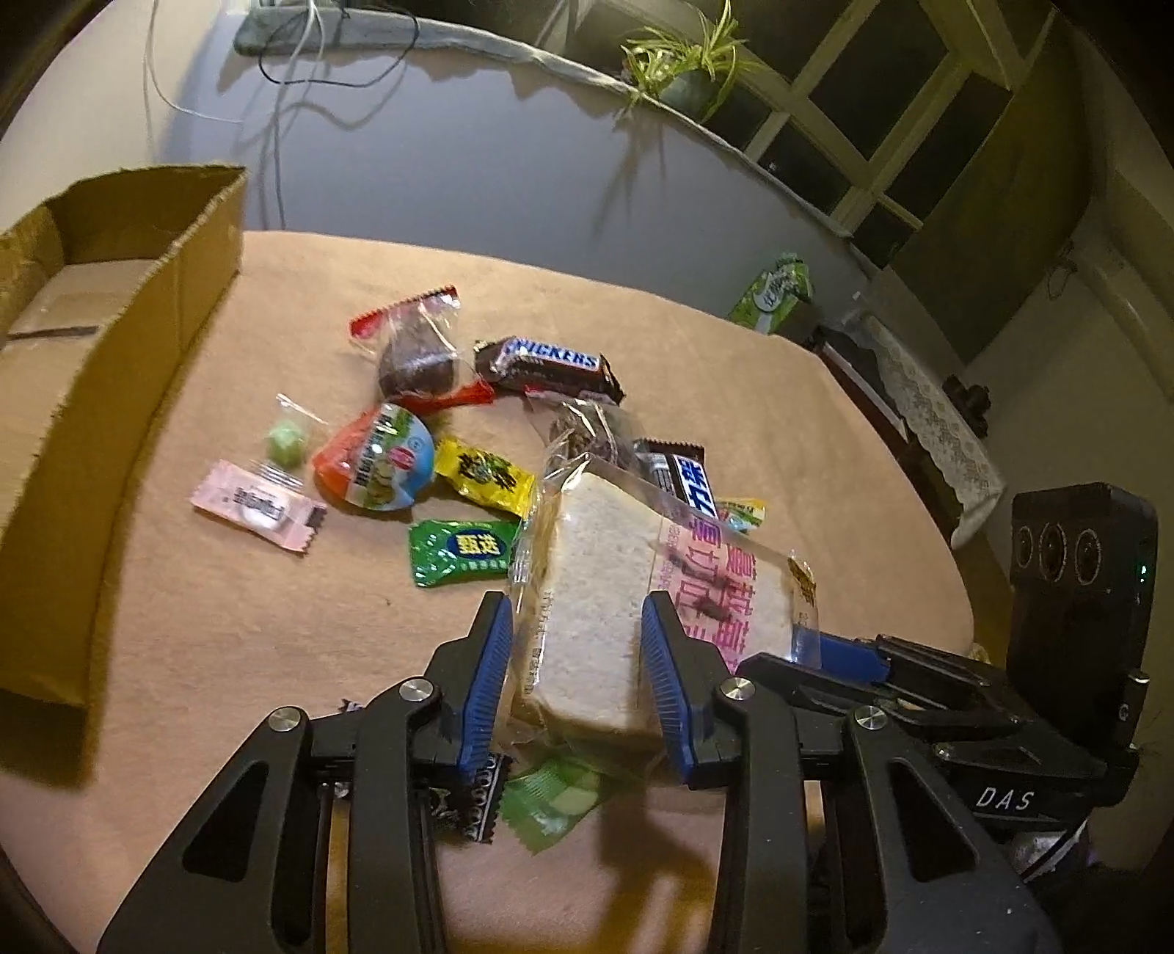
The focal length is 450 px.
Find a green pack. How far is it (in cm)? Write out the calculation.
Pixel: (464, 550)
Opposite edges: (463, 522), (463, 582)
Apparent span = 582 - 522 = 60 px
True span ≈ 2.1 cm
Depth = focal length × true span / apparent span = 450 × 2.1 / 60 = 15.8 cm
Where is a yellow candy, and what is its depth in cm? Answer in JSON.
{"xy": [486, 478], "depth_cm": 17.2}
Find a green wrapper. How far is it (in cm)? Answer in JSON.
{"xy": [558, 796], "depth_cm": 11.5}
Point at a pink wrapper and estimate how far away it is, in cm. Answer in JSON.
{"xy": [257, 507], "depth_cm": 12.5}
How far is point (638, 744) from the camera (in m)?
0.104
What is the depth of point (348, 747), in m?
0.063
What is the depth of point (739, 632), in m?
0.134
